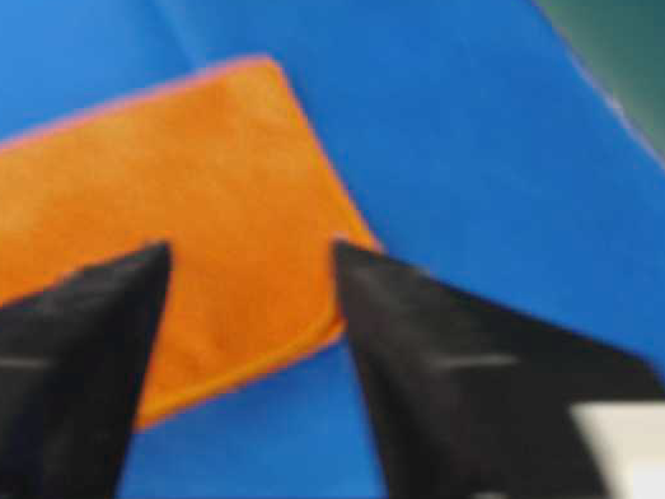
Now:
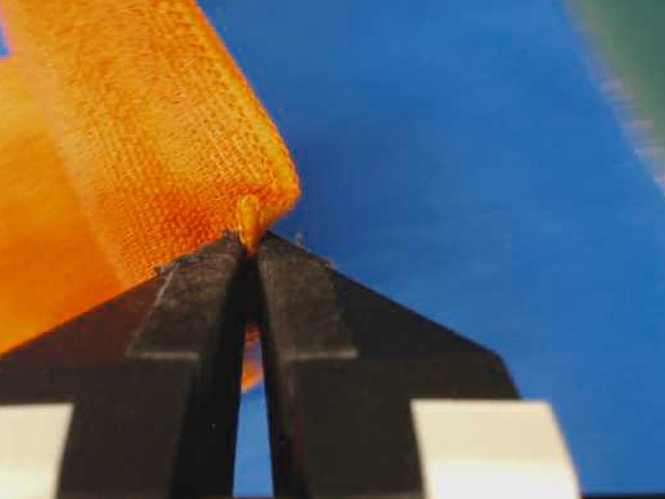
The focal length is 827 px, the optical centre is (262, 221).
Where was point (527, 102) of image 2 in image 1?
[522, 97]
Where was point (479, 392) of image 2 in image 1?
on the gripper
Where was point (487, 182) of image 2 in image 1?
[496, 164]
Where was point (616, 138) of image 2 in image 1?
[604, 116]
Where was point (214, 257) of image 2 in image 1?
on the gripper
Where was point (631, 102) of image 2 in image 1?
[613, 87]
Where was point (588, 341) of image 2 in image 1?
[601, 283]
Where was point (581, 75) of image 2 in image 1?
[567, 71]
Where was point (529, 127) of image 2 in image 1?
[527, 117]
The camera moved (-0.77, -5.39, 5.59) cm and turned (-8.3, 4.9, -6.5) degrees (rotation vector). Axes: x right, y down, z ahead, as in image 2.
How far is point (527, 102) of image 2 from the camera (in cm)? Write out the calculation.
Same point in image 1: (522, 97)
Lens distortion: small
Corrected for the turn = (522, 97) rotated by (8.3, -4.9, 6.5) degrees = (472, 3)
Parallax in y = 3 - 102 = -99 px
Pixels from centre = 3 - 221 = -218 px
Depth = (focal length * move down - pixels from centre * move ahead) / parallax = (827 * (-5.39) - (-218) * 5.59) / (-99) = (-4457.53 - (-1218.62)) / (-99) = -3238.91 / (-99) = 32.7 cm
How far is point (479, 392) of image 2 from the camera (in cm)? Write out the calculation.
Same point in image 1: it moves with the camera, so can't triangulate
Estimated depth: about 8.0 cm
